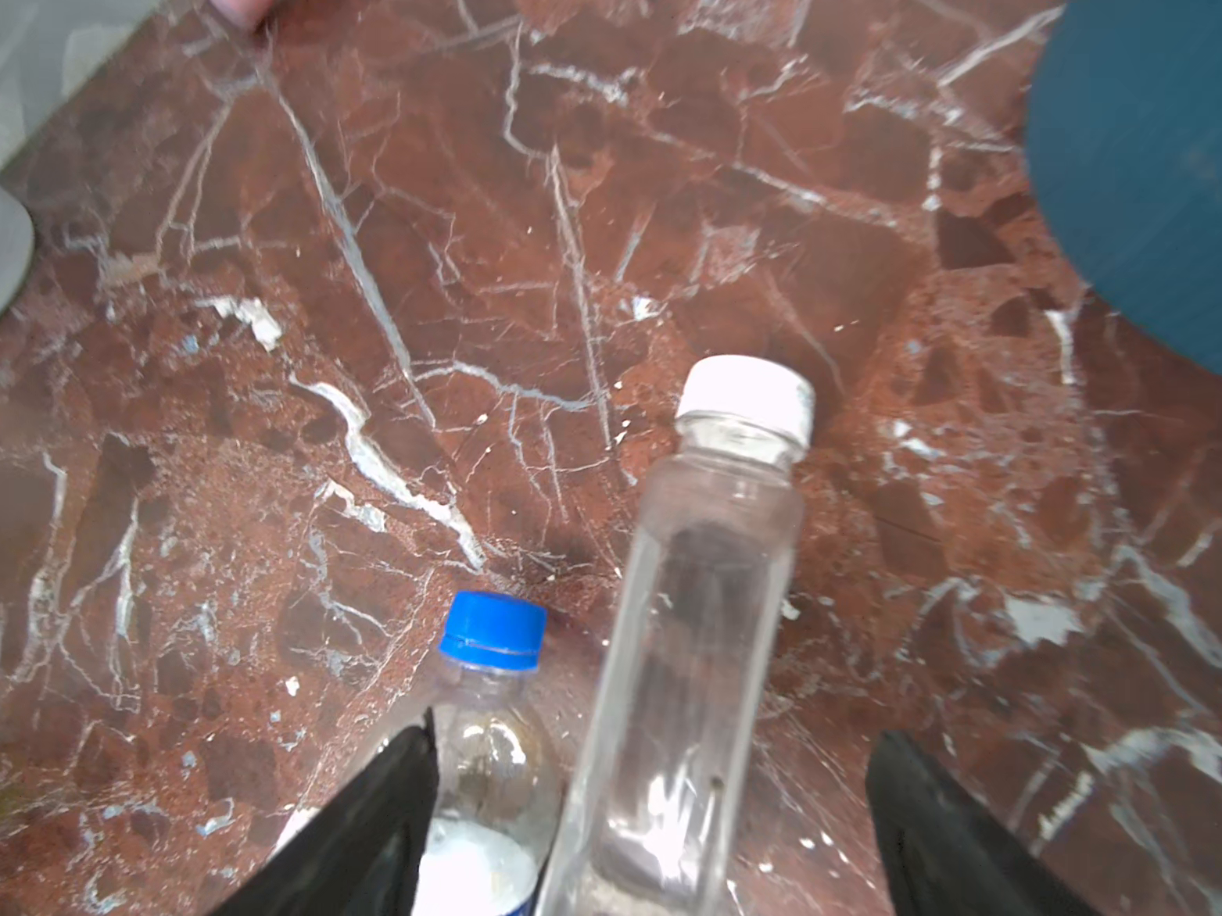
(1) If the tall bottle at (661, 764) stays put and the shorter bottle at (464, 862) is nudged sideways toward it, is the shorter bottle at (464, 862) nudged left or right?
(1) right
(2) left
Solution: (1)
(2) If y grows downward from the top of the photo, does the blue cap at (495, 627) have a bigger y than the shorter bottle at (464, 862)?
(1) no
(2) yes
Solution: (1)
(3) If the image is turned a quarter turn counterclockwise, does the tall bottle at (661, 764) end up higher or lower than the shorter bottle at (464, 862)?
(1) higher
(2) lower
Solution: (1)
